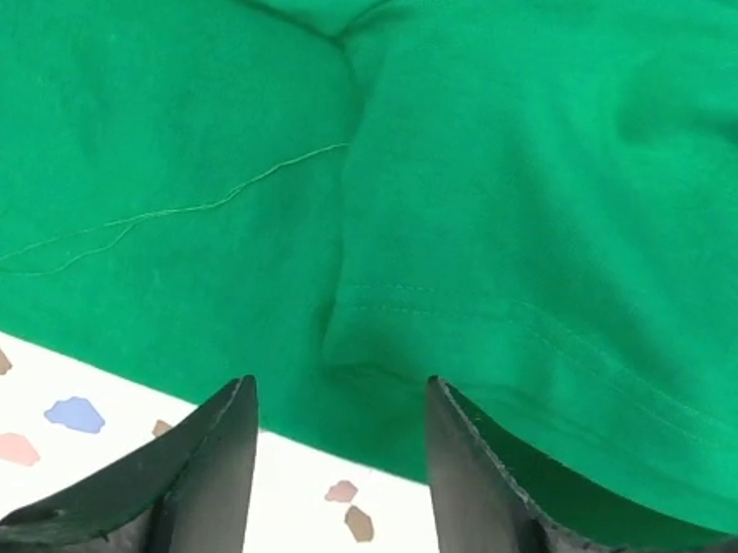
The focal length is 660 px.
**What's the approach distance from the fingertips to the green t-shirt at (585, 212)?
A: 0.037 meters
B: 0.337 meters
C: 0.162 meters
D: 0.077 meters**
A

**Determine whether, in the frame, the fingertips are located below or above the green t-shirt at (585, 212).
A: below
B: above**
A

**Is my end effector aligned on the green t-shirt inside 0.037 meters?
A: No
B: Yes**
A

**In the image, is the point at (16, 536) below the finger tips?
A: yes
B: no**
A

